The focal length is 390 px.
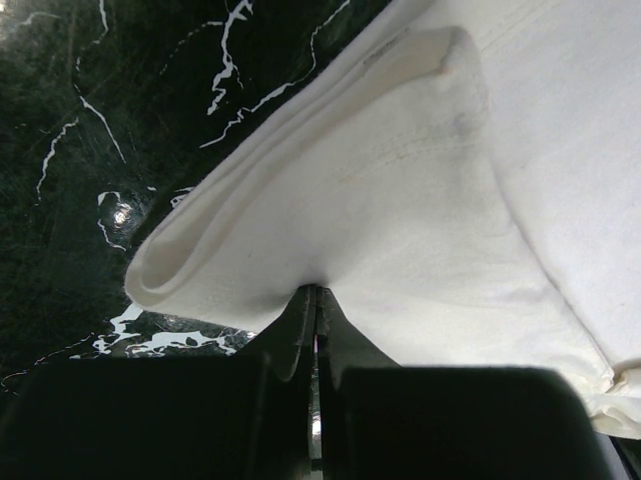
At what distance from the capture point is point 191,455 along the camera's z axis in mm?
29

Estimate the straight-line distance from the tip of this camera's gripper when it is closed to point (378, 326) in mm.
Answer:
44

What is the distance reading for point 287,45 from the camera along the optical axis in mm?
82

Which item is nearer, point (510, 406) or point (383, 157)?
point (510, 406)

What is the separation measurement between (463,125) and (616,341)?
10.68 inches

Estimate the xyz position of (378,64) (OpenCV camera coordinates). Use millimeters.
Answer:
(13, -41, 89)

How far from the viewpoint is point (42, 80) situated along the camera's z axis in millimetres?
76

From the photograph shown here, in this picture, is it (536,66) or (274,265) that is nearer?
(536,66)

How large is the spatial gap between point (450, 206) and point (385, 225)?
0.86 inches

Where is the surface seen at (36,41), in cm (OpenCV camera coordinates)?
(-5.2, -3.7, 7.1)

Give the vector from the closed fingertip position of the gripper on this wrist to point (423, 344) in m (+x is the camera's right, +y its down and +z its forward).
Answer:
(0.055, 0.033, 0.054)

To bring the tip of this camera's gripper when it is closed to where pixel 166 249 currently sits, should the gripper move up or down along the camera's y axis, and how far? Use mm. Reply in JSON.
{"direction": "up", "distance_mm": 18}

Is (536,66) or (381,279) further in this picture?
(381,279)

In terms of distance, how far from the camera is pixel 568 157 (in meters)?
0.13

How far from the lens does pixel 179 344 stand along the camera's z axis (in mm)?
161

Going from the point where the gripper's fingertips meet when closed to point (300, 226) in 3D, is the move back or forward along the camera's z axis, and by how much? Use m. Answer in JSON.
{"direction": "back", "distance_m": 0.029}

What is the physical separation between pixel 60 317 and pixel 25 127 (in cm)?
7.4

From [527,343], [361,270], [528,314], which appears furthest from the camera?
[527,343]

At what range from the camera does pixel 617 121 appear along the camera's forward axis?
0.12m

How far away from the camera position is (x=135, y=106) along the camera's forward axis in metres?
0.08

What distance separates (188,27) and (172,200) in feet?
0.15

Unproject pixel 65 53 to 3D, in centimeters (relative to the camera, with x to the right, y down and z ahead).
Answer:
(-4.9, -3.6, 7.3)

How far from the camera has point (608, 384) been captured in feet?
1.12

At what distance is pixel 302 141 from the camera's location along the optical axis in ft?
0.32

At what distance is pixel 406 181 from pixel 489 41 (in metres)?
0.04

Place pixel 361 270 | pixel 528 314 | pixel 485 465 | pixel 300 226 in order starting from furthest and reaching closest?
pixel 528 314, pixel 361 270, pixel 300 226, pixel 485 465
